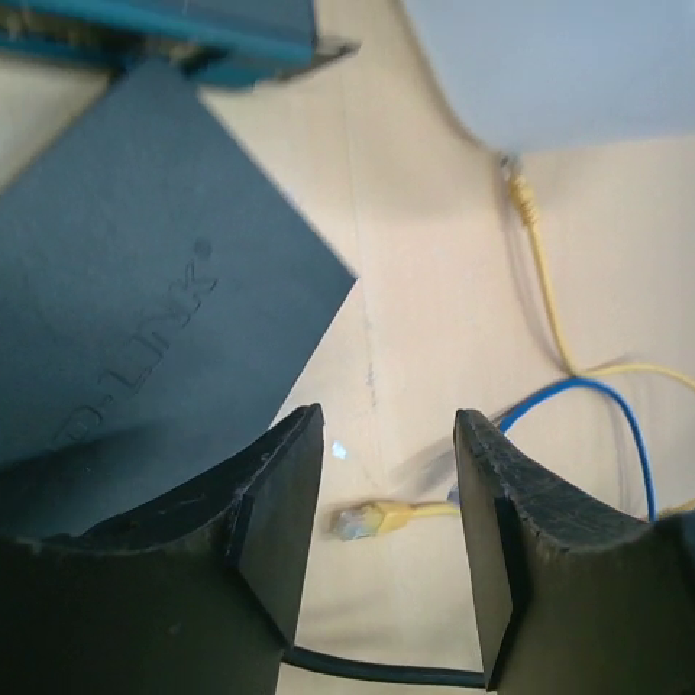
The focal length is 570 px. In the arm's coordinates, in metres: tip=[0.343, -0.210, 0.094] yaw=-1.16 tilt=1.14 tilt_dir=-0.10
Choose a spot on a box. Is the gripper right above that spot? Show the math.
Box: at (103, 319)
Spot straight below the gripper: (264, 407)
Gap right in the image ≈ -0.052 m
Gap up in the image ≈ 0.027 m
Image right, in the arm's axes = (cos(yaw), sin(yaw)) = (cos(-1.16), sin(-1.16)) = (0.399, -0.917)
Image up, in the arm's axes = (-sin(yaw), cos(yaw)) = (0.917, 0.399)
Move = gap right × image right + gap up × image up = -0.052 × (0.399, -0.917) + 0.027 × (0.917, 0.399) = (0.004, 0.058) m
Goal = tip + move = (0.343, -0.210) + (0.004, 0.058) = (0.347, -0.152) m
Distance to move = √(0.004² + 0.058²) = 0.058 m
Lined up (within 0.02 m)? 0.058 ≥ 0.02, so no
